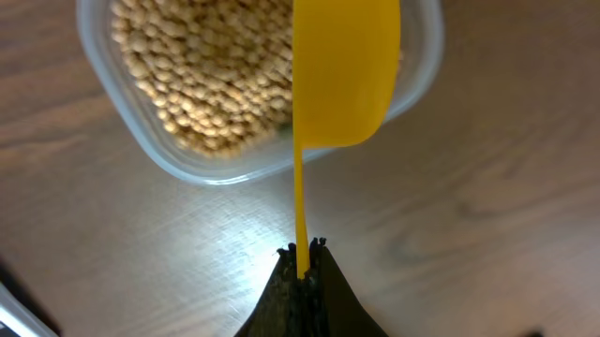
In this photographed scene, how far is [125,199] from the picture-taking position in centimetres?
21.7

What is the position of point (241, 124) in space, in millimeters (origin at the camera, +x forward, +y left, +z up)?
(170, 31, 24)

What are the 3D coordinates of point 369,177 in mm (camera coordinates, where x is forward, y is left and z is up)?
(249, -59, -9)

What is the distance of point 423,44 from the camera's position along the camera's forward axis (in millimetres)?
155

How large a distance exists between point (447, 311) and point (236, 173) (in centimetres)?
27.5

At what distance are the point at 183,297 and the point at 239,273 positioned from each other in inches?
1.92

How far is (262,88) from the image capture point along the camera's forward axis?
17.2cm

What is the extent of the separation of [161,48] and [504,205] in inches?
12.13

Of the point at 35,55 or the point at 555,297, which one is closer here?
the point at 35,55

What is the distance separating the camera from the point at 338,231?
0.26m

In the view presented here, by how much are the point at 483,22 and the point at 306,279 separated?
253 millimetres

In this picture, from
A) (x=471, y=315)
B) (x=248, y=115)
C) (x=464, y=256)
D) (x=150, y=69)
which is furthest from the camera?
(x=471, y=315)

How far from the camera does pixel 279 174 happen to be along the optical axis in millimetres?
235

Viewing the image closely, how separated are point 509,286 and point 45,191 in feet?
1.38

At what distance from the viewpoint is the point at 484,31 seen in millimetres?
234

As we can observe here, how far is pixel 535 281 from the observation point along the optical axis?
317 millimetres

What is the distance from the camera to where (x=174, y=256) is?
23.5 cm

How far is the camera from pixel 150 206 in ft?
0.73

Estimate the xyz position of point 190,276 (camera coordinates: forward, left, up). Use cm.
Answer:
(24.2, 8.5, -8.8)

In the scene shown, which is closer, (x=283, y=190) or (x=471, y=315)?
(x=283, y=190)

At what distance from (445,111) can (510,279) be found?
0.20 meters

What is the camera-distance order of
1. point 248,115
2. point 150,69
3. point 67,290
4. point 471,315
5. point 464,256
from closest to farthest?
point 150,69 < point 248,115 < point 67,290 < point 464,256 < point 471,315

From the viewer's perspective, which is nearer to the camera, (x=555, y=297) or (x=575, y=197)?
(x=575, y=197)
